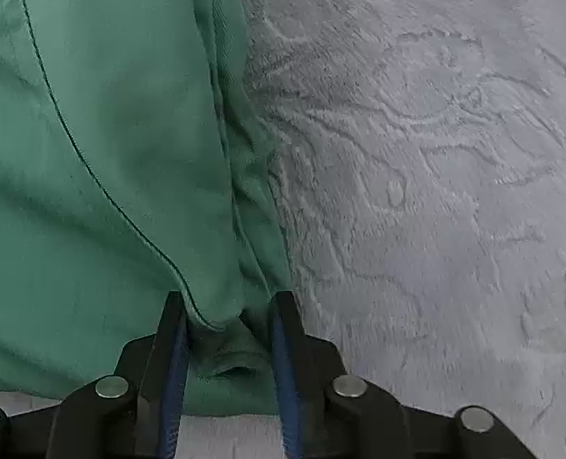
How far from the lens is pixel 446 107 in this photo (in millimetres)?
143

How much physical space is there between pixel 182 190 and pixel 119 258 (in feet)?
0.11

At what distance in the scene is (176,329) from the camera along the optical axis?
0.342 feet

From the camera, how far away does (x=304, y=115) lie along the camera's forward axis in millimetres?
154

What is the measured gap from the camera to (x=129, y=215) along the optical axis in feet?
0.40

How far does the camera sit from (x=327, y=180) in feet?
0.52

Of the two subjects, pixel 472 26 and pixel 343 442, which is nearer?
pixel 343 442

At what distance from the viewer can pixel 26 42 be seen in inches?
4.59

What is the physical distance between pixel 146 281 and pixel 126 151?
0.140 feet

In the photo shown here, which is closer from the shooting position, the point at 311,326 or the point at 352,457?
the point at 352,457

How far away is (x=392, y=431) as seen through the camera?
6.7 cm

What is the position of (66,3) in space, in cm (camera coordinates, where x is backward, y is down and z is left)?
(-10.9, -7.0, 6.6)

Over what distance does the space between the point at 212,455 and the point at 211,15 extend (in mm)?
181

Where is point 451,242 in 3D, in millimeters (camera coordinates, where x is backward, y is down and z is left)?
(-150, 5, -61)

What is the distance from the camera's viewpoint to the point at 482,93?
13.9 cm

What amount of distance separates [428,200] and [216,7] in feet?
0.32

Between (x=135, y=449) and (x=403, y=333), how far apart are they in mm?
115

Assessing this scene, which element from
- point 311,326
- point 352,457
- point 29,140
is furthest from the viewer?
point 311,326

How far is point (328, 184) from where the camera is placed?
158 mm

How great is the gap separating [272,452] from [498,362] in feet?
0.33

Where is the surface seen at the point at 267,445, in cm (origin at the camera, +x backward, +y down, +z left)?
(-17.3, 9.4, 0.5)

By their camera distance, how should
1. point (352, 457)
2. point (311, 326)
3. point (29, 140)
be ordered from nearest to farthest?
point (352, 457) < point (29, 140) < point (311, 326)

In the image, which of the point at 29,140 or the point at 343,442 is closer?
the point at 343,442
